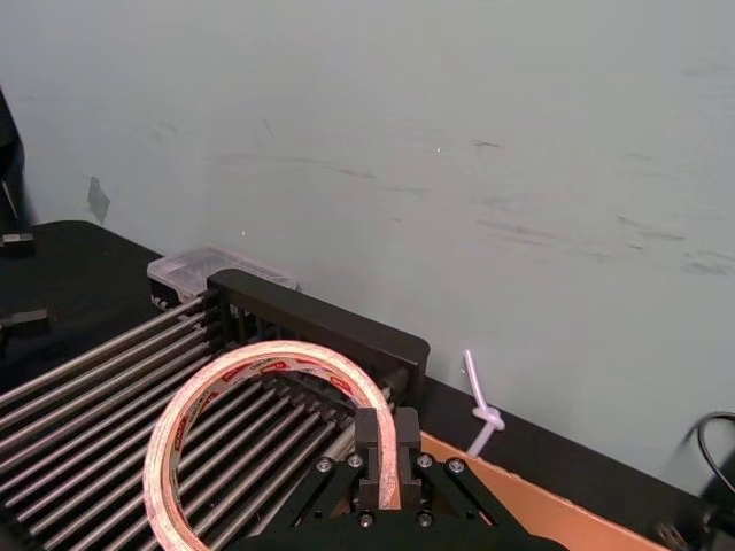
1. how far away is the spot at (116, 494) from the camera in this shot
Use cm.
Estimated at 29.0cm.
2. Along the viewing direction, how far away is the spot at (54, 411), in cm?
30.9cm.
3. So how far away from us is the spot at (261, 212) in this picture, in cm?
49.9cm from the camera.
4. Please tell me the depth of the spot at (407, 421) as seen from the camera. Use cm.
That's 16.5cm.
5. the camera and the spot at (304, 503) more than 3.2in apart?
yep
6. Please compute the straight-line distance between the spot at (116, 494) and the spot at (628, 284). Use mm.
Best guess: 369mm.
